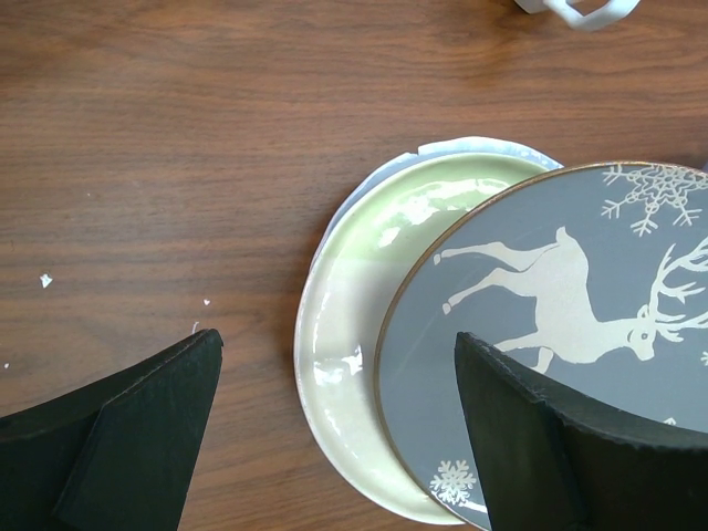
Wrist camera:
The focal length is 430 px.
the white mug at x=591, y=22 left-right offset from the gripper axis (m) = right by 0.14
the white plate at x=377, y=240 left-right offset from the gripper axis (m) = right by 0.02
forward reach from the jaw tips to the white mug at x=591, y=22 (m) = 0.19
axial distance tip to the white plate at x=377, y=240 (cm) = 8
